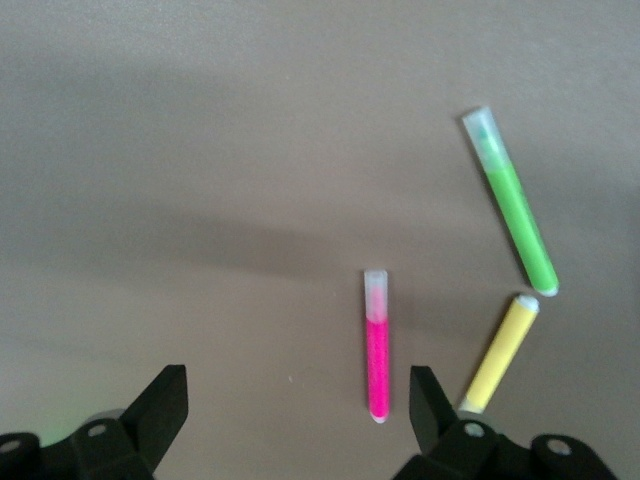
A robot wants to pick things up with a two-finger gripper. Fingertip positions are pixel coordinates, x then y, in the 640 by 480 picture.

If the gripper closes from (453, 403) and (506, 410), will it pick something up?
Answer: No

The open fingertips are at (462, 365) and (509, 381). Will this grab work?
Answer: Yes

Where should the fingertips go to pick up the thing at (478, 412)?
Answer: [[472, 338], [531, 345]]

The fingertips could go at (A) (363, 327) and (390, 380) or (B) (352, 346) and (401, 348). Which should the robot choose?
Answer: B

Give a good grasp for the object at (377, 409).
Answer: [[353, 351], [401, 351]]

